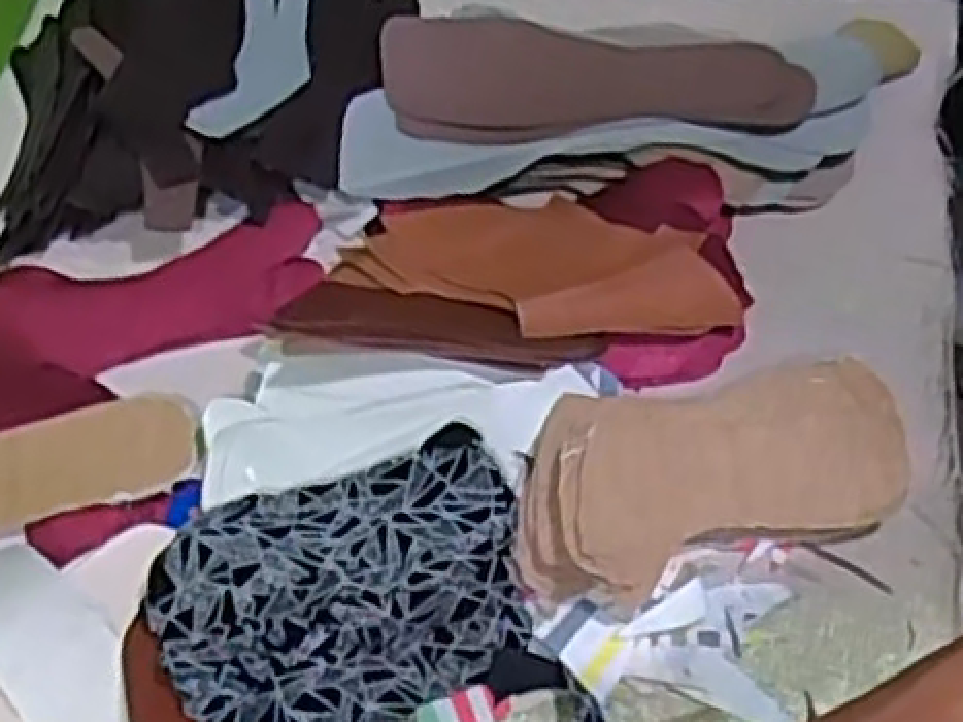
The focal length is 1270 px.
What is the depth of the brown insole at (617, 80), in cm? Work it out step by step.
Endpoints: (381, 80), (815, 80)
True span ≈ 26.3 cm
Apparent span = 815 - 381 = 434 px
Distance = focal length × true span / apparent span = 1270 × 26.3 / 434 = 77.0 cm
